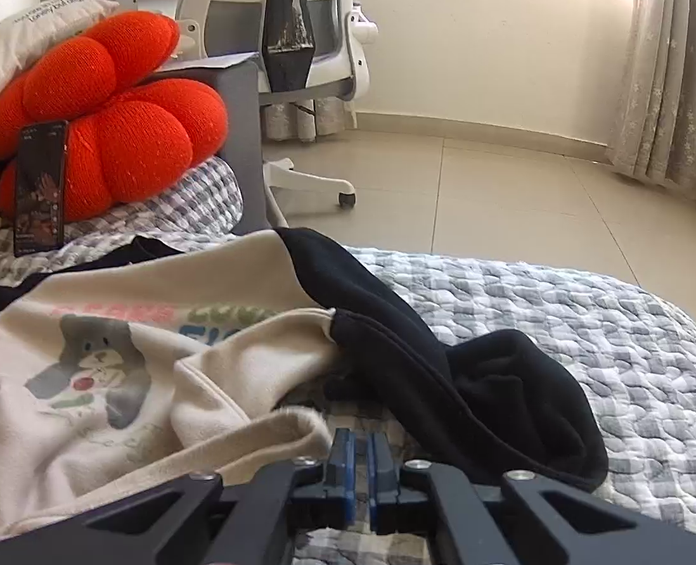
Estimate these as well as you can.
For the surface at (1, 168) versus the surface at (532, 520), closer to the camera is the surface at (532, 520).
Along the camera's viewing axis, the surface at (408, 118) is 84.1 in out.
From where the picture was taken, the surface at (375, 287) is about 12.4 in away.
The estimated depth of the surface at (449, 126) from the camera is 83.5 in.
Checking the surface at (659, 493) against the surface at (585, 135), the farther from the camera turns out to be the surface at (585, 135).
